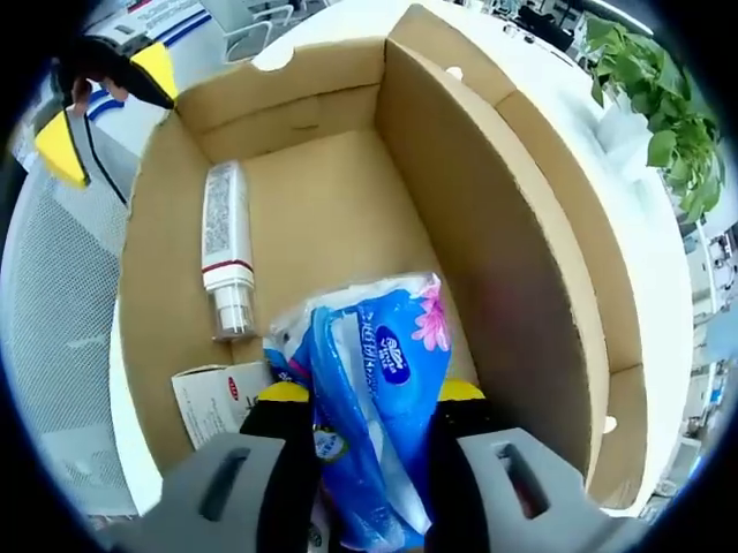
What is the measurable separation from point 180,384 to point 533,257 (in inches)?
5.68

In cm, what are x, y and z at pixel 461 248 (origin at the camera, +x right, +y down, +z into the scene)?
(4.9, -1.3, 12.3)

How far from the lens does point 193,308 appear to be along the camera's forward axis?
0.10 metres

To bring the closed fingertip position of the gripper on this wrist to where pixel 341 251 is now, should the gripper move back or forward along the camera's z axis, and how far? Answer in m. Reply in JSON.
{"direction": "forward", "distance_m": 0.025}

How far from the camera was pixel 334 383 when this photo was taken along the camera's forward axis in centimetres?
6.7

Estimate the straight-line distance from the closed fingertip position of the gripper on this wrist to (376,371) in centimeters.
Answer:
6.6

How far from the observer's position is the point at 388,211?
0.16 metres

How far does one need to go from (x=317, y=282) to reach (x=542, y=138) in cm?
23.5

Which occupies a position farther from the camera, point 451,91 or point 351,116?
point 351,116

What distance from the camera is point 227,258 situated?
119 millimetres

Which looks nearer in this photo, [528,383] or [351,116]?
[528,383]

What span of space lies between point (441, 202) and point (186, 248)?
14.8 cm

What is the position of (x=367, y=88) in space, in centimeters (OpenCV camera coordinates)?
(-0.2, -13.6, 14.1)

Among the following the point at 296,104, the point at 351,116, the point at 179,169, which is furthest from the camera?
the point at 351,116

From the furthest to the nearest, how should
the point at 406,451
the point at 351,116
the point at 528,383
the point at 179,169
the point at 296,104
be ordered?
the point at 351,116 > the point at 296,104 > the point at 179,169 > the point at 528,383 > the point at 406,451

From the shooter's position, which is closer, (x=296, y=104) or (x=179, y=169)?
(x=179, y=169)

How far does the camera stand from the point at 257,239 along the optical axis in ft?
0.51

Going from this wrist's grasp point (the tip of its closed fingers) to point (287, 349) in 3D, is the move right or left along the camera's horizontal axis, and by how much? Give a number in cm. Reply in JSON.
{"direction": "left", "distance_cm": 4.3}

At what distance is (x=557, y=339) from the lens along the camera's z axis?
67mm

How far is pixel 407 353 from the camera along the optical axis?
0.244 ft

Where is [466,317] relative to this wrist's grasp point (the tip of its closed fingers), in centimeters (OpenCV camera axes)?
(4.7, -2.8, 0.9)

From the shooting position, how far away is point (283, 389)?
0.273ft

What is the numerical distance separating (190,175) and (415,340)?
166 mm

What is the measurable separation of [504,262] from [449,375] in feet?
0.26

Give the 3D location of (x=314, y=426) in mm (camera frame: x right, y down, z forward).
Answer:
(-19, 53, 70)

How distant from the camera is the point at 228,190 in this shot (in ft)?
0.43

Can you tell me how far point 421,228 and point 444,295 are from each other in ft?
0.16
